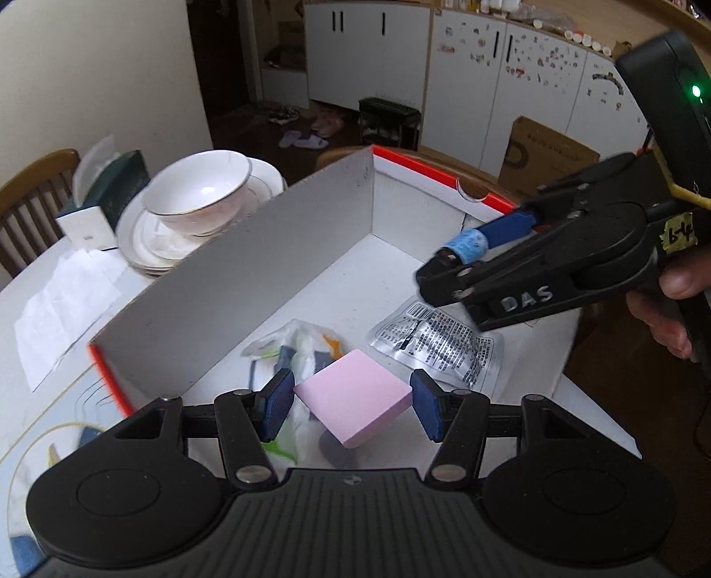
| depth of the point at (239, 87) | 244cm |
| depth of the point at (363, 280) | 32cm |
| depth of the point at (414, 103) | 171cm |
